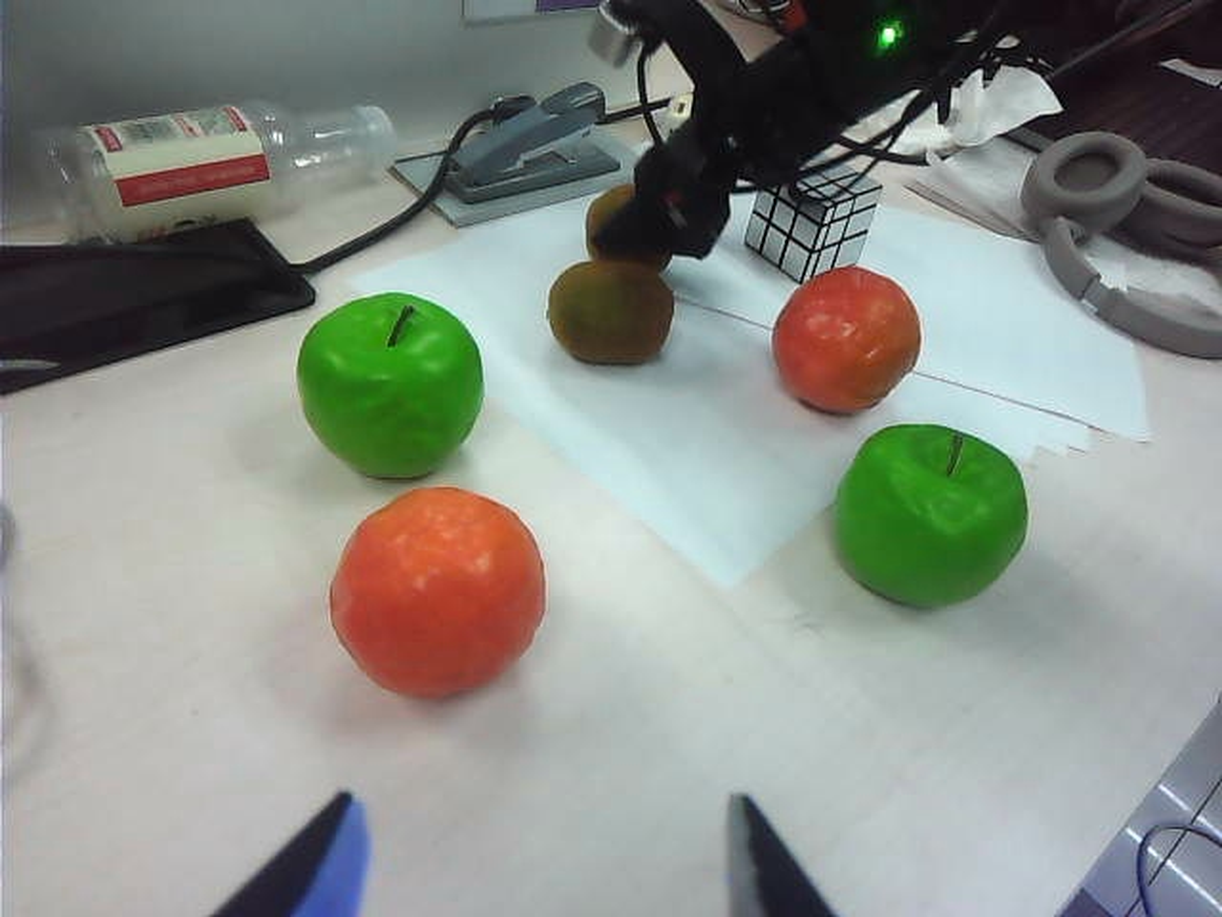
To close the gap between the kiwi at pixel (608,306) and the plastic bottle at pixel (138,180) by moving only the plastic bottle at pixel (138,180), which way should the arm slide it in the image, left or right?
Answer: right
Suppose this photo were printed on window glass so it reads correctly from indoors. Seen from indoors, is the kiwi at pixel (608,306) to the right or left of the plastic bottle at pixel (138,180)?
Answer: right
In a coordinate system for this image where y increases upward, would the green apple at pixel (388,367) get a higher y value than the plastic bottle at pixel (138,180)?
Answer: no
